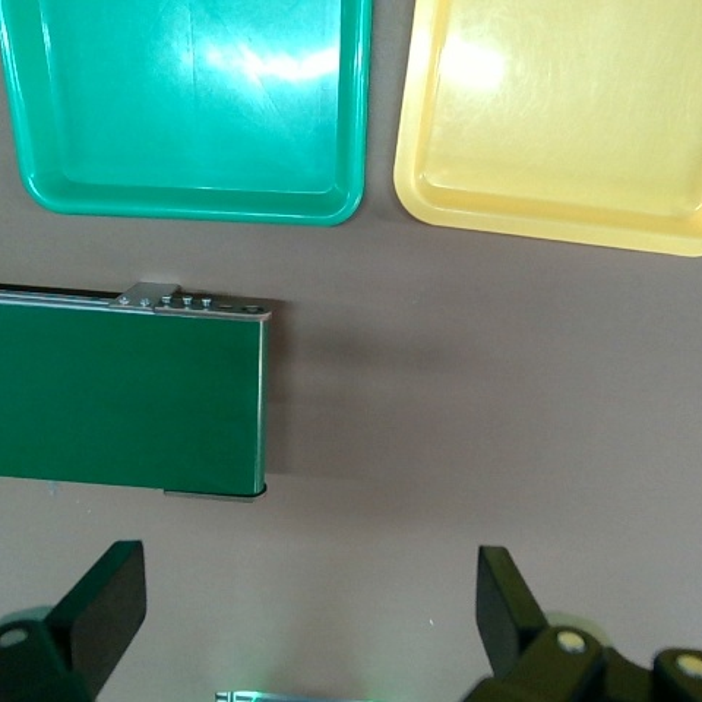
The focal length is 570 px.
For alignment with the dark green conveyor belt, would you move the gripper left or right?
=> left
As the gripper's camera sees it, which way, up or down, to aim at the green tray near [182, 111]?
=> up
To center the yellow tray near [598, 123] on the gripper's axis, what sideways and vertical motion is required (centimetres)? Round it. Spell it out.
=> right nineteen centimetres, up twenty centimetres
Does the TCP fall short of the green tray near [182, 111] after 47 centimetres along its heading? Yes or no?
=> no
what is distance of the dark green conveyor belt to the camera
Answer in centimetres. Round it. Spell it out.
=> forty-two centimetres
